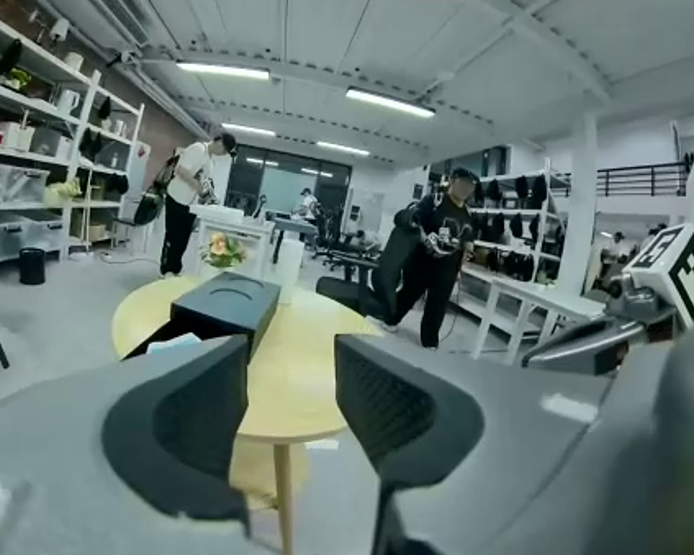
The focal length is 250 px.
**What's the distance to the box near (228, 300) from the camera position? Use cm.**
42.5 cm.

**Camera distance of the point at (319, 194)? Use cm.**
455.5 cm.

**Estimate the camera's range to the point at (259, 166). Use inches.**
165.3 in.

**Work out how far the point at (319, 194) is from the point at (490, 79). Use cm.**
333.4 cm.

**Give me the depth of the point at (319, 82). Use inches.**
101.6 in.

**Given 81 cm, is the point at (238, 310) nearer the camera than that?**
Yes.

